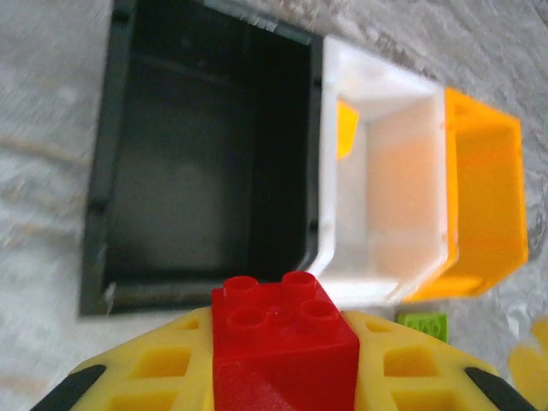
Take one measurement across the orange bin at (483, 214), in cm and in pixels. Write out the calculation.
Actual size: about 18.1 cm
Opposite edges: (462, 296), (498, 111)
Size in the image = sqrt((498 - 462)^2 + (296 - 111)^2) = 188 px
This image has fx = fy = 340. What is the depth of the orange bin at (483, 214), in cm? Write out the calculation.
Depth = focal length * actual size / size in the image = 340 * 18.1 / 188 = 32.7 cm
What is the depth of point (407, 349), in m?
0.07
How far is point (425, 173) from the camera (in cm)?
26.9
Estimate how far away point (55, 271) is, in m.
0.20
